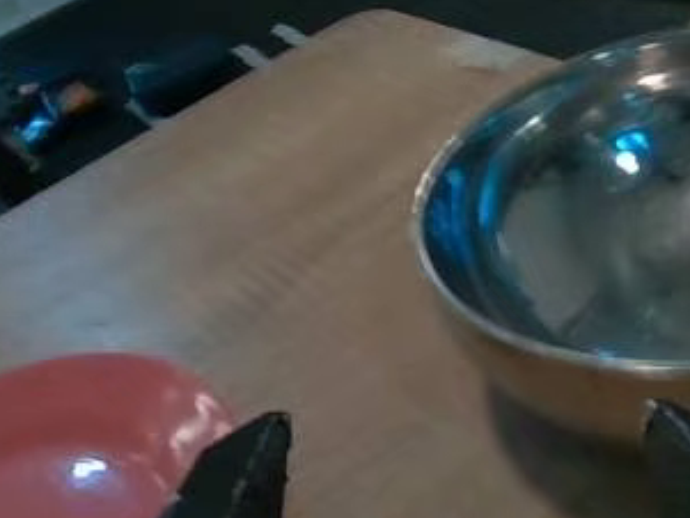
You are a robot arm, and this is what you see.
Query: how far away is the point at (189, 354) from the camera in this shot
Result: I'd estimate 385 millimeters.
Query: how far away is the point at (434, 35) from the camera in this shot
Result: I'd estimate 553 millimeters.
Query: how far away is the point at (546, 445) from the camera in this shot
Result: I'd estimate 284 millimeters.
